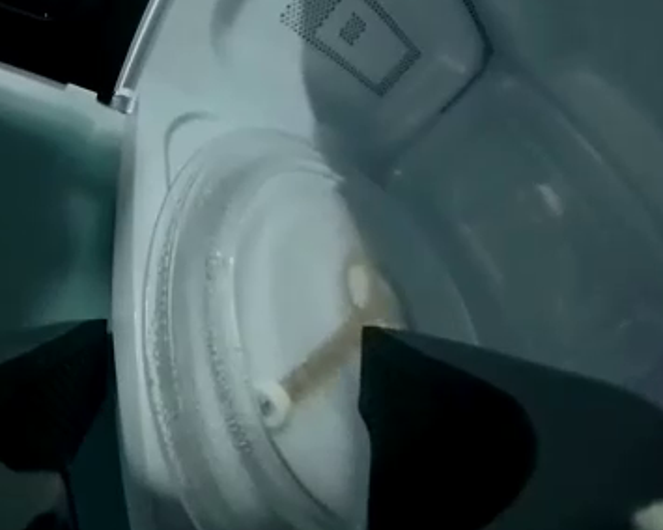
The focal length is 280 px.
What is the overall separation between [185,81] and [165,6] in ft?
0.150

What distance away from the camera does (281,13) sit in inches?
5.50

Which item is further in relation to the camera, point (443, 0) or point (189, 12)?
point (443, 0)

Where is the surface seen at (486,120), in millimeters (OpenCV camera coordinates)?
(159, -127, 256)

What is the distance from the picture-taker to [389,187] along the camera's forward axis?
31.8 centimetres

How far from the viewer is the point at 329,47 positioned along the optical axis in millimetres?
182

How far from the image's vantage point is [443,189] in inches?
11.63

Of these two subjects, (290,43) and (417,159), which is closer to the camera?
(290,43)

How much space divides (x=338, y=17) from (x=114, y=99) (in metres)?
0.173

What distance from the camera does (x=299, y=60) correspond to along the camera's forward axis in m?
0.178

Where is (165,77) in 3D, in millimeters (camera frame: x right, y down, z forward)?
(-89, -105, 117)

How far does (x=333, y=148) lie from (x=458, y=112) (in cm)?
13.9

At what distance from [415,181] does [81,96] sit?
0.318 meters

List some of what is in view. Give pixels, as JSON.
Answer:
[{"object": "glass turntable plate", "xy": [264, 321]}]

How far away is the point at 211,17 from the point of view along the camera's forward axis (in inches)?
4.23

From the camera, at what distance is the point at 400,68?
228 mm

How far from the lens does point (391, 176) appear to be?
0.315 meters

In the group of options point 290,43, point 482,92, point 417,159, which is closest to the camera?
point 290,43
